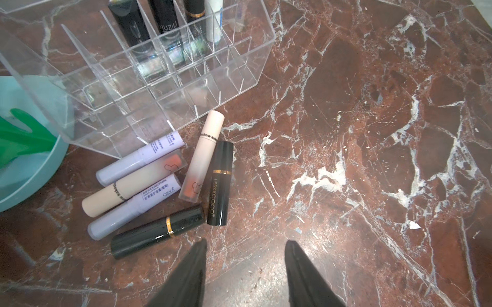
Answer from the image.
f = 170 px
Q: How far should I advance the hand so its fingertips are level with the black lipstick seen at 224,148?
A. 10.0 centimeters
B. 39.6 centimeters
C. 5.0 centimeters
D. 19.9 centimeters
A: A
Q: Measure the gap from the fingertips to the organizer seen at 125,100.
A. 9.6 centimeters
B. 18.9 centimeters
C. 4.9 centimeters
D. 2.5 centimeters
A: B
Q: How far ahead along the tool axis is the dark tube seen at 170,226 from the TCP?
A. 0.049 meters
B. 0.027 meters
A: A
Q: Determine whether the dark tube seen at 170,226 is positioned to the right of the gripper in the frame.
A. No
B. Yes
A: A
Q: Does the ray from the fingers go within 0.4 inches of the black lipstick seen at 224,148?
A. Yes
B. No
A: B
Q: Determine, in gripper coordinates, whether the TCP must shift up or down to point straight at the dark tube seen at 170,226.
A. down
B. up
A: A
